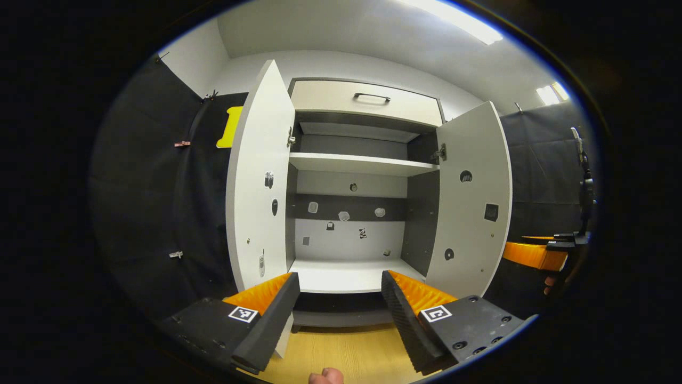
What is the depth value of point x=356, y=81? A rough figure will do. 492 mm
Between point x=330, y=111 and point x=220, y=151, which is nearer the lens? point x=330, y=111
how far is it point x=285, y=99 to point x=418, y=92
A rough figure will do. 491 mm
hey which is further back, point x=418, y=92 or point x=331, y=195 point x=331, y=195
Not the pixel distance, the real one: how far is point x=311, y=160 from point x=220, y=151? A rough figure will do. 656 mm
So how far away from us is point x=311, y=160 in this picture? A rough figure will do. 547 mm
